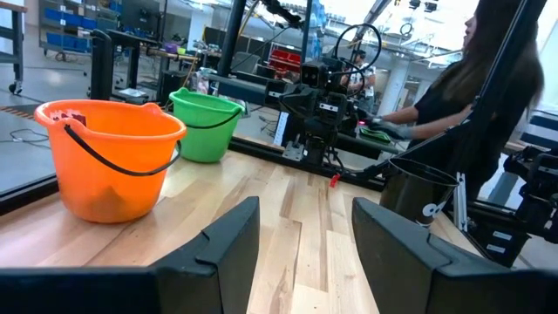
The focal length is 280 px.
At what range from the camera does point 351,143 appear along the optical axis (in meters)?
1.113

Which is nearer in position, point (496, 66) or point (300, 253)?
point (300, 253)

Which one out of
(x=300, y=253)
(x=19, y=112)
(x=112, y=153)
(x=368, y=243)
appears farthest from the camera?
(x=19, y=112)

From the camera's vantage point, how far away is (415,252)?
2.59 inches

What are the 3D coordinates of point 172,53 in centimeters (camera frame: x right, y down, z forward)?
(-170.8, -166.0, 438.9)

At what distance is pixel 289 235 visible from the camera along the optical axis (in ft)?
1.467

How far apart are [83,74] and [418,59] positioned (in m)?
5.514

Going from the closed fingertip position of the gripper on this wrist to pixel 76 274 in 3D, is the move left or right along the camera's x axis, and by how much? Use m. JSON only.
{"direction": "left", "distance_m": 0.036}

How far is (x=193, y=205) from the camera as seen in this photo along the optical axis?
0.463 meters

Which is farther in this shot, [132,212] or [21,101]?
[21,101]

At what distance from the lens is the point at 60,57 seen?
4699mm

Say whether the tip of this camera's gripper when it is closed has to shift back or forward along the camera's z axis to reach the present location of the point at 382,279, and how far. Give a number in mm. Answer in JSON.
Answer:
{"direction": "back", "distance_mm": 28}

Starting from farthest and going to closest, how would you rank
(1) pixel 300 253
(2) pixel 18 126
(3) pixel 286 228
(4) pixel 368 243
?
(2) pixel 18 126
(3) pixel 286 228
(1) pixel 300 253
(4) pixel 368 243

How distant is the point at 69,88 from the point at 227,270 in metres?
4.813

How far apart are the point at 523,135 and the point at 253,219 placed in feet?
10.380

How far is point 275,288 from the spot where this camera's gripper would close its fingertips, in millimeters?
263

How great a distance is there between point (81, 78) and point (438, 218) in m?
5.332

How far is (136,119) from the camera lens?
438 millimetres

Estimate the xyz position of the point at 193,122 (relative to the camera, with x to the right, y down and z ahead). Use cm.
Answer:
(-18.3, -7.7, 58.4)

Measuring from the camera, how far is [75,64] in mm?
5183

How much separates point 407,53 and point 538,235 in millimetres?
4249

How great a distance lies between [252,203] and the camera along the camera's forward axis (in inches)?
3.82

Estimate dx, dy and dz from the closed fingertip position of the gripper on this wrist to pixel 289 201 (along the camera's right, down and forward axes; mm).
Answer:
(5, 63, 456)

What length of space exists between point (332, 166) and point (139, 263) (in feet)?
1.883

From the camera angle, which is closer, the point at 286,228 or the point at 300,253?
the point at 300,253

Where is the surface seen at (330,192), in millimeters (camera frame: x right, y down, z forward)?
(117, 77, 673)

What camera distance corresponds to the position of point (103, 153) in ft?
0.998
